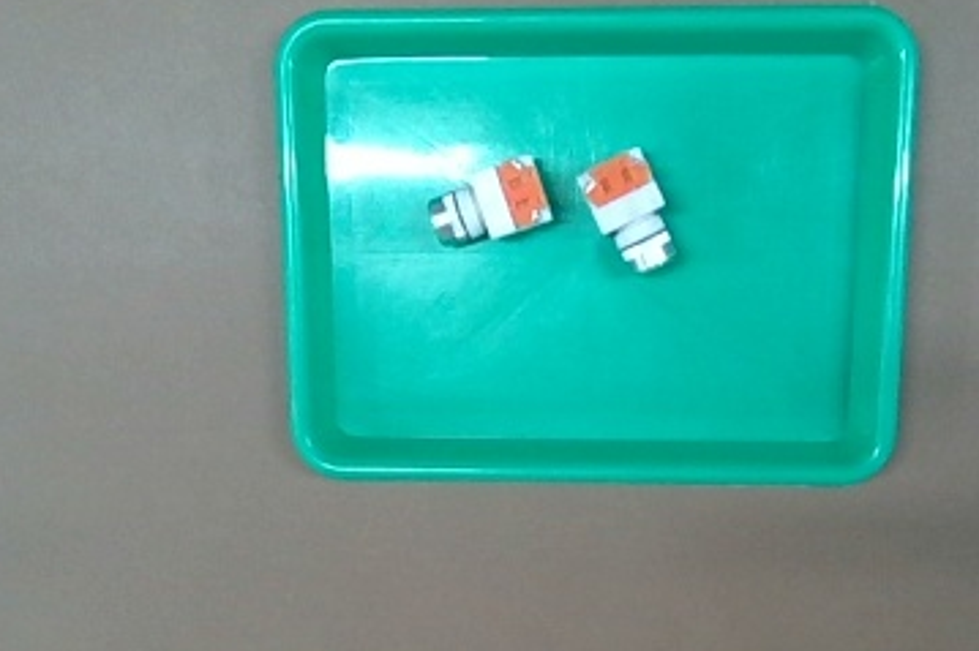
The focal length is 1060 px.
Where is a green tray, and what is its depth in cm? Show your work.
Position in the image: (522, 358)
Edges: (287, 245), (904, 245)
Span in the image = 904 - 287 = 617 px
True span ≈ 33.5 cm
Depth = focal length × true span / span in the image = 1060 × 33.5 / 617 = 57.6 cm
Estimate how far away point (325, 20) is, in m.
0.554
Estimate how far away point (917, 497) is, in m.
0.613
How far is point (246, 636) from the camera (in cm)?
64.8
